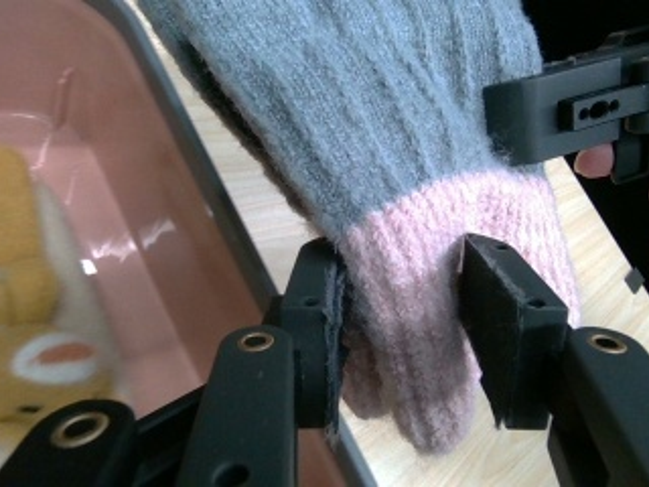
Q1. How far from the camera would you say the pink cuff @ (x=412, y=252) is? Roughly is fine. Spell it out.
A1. Nine centimetres.

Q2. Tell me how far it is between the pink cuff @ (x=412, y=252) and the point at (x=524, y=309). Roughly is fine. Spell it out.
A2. Three centimetres.

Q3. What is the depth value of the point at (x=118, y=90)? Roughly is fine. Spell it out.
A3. Twenty centimetres.

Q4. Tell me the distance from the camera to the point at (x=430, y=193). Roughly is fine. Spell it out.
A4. Nine centimetres.

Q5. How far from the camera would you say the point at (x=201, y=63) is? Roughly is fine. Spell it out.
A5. Nine centimetres.

